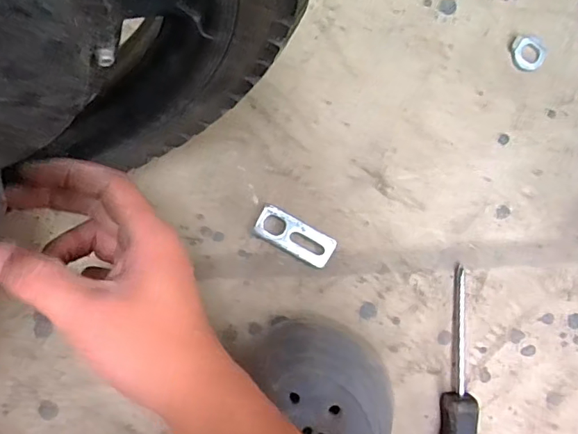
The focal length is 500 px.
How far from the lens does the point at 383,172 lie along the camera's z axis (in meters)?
0.37

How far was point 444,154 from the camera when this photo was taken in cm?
36.9

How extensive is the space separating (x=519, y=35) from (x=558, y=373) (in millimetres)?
260

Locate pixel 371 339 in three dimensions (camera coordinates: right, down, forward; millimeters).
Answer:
(62, 93, 376)

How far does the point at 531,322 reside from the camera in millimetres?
384

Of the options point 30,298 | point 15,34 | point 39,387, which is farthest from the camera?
point 39,387

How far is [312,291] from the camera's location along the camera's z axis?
0.37m

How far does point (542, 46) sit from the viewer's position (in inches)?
14.27

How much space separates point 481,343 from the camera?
38.1 cm

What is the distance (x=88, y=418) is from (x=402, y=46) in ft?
1.16

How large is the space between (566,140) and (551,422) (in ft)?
0.72

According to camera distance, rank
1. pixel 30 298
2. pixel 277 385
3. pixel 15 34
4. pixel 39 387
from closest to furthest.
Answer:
pixel 15 34 → pixel 30 298 → pixel 277 385 → pixel 39 387

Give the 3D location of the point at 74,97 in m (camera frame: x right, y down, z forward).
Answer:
(-0.084, -0.047, 0.199)

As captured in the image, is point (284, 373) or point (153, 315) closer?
point (153, 315)

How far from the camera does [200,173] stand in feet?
1.18

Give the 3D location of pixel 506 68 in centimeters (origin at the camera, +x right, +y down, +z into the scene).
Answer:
(16.0, -10.9, 36.4)

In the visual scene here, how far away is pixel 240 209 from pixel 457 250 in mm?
165

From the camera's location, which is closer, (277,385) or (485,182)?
(277,385)

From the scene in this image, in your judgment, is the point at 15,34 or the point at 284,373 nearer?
the point at 15,34

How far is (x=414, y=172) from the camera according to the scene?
36.7 centimetres

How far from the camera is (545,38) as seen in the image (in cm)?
36.4

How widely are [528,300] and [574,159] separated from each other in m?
0.11

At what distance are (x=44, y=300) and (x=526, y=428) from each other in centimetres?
36.2
